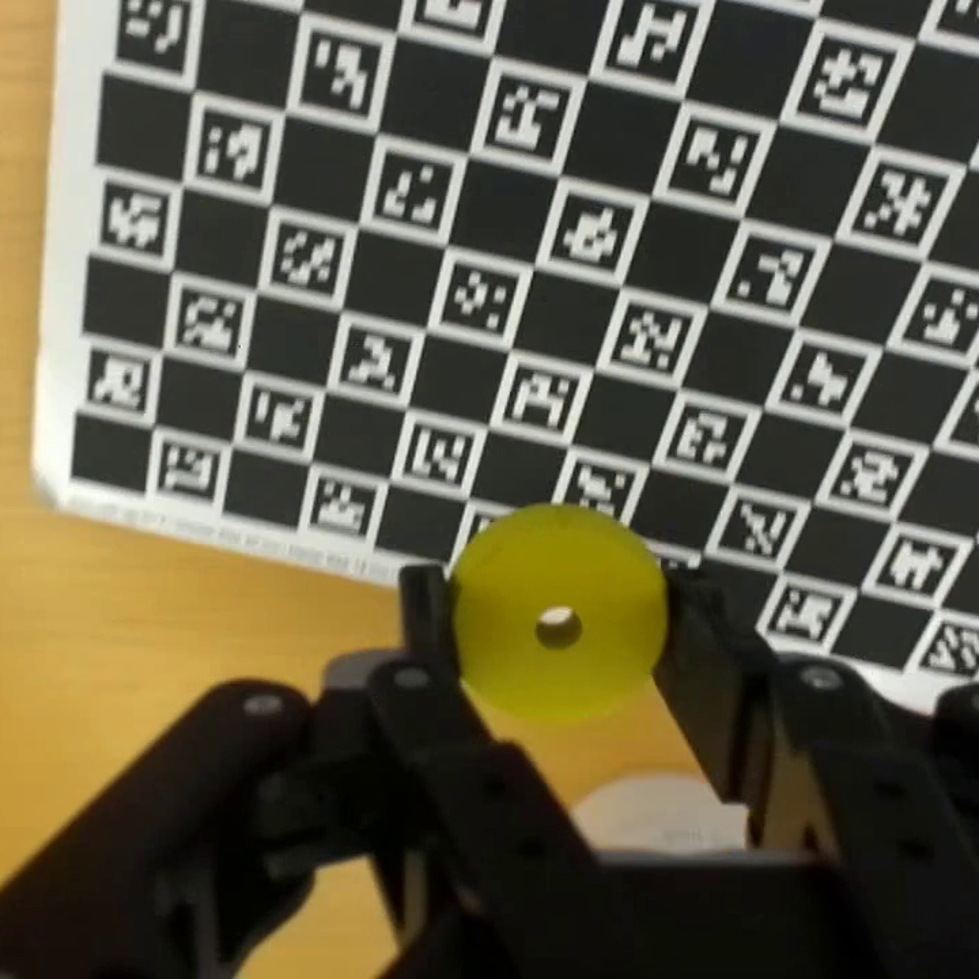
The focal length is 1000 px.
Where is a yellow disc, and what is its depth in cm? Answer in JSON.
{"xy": [556, 575], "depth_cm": 16.4}
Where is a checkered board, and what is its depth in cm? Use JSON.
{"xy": [756, 273], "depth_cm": 21.9}
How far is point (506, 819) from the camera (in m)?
0.092
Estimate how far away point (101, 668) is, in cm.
28.4
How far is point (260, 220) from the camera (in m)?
0.225
